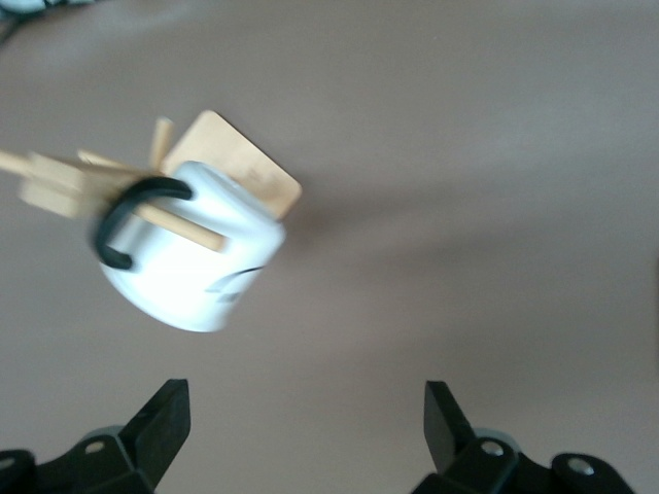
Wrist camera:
Quick one: depth of the cup at [185, 276]? Use metres. Number only.
0.252
How far back from the lens is the spot at [310, 248]? Use metres. Number only.
0.549
Is the gap between the camera and the spot at [20, 380] smaller than 0.31m? True or false?
false
i need the depth for the spot at [325, 156]
Use metres. Number only.
0.535
what depth is the spot at [267, 318] at
Use metres. Number only.
0.559
Camera-to-spot at [342, 157] range? Use metres. Number only.
0.535
